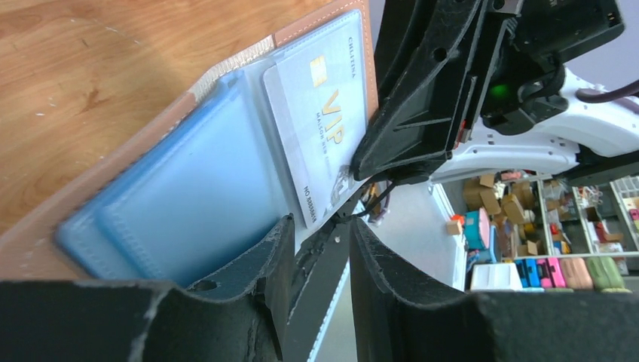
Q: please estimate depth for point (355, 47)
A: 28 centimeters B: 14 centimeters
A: B
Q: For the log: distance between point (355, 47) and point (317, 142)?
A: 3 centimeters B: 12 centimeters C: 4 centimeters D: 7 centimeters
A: C
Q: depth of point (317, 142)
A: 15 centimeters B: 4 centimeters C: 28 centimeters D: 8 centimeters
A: A
